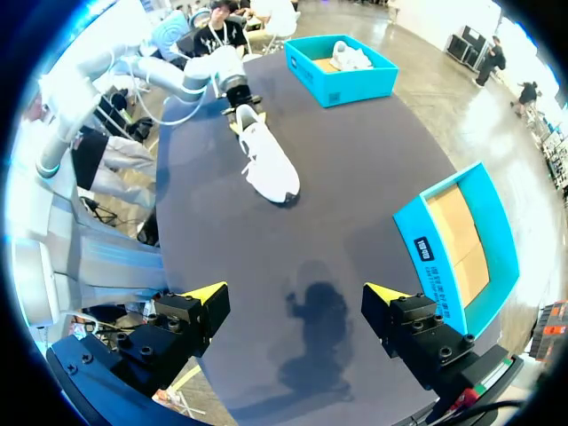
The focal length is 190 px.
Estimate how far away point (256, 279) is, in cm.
41.7
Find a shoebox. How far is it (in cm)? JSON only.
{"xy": [334, 88], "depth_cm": 46.7}
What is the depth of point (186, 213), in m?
0.479
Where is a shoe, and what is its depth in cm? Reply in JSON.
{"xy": [269, 170], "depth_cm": 40.8}
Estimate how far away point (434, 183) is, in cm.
44.2
